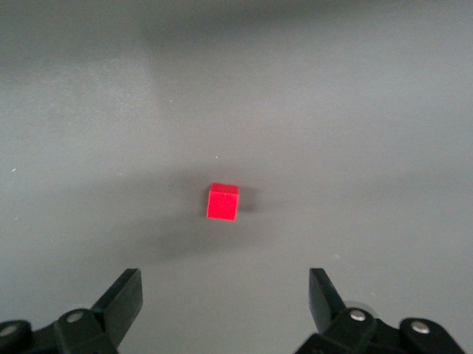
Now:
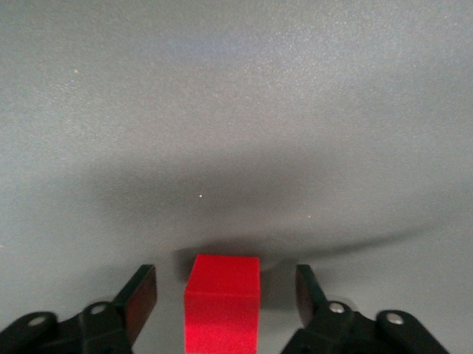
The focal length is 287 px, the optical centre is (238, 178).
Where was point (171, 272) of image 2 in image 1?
[199, 191]
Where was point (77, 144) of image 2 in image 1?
[166, 133]
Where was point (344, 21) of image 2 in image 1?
[276, 95]
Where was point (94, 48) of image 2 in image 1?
[179, 95]
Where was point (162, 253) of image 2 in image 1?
[196, 182]
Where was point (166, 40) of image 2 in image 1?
[208, 96]
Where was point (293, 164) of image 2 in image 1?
[254, 148]
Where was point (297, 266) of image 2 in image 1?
on the gripper
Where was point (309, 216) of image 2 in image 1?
[259, 171]
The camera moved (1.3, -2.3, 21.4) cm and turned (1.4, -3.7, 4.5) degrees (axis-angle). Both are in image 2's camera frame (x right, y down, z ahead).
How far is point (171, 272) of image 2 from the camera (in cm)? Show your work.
In image 1: (199, 191)
Lens distortion: small
Corrected for the turn = (199, 191) rotated by (-1.4, 3.7, -4.5) degrees = (219, 200)
Disparity in y = 200 − 272 = -72 px
Pixels from centre = 200 − 178 = 22 px
Depth = (focal length × move down − pixels from centre × move ahead) ÷ disparity = (287 × (-2.3) − 22 × 21.4) ÷ (-72) = (-660.1 − 470.8) ÷ (-72) = -1130.9 ÷ (-72) = 15.7 cm
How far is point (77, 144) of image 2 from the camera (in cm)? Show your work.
In image 1: (166, 133)
Lens distortion: small
Corrected for the turn = (166, 133) rotated by (-1.4, 3.7, -4.5) degrees = (183, 146)
Disparity in x = 183 − 77 = 106 px
Pixels from centre = 183 − 238 = -55 px
Depth = (focal length × move right − pixels from centre × move ahead) ÷ disparity = (287 × 1.3 − (-55) × 21.4) ÷ 106 = (373.1 − (-1177)) ÷ 106 = 1550.1 ÷ 106 = 14.6 cm
